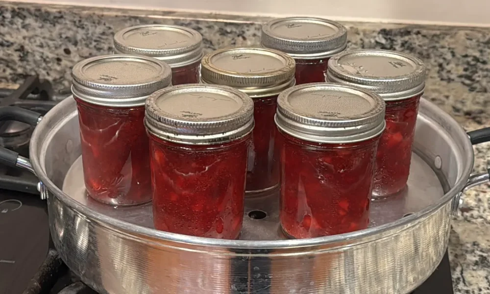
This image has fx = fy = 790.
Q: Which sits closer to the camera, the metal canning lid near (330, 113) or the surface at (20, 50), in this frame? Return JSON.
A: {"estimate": "metal canning lid near (330, 113)"}
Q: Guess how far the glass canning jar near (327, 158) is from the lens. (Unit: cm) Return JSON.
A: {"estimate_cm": 52.9}
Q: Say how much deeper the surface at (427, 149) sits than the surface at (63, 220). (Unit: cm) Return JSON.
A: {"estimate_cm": 14.6}
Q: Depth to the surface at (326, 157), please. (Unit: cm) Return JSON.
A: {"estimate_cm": 52.9}
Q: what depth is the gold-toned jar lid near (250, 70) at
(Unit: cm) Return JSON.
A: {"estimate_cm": 59.9}
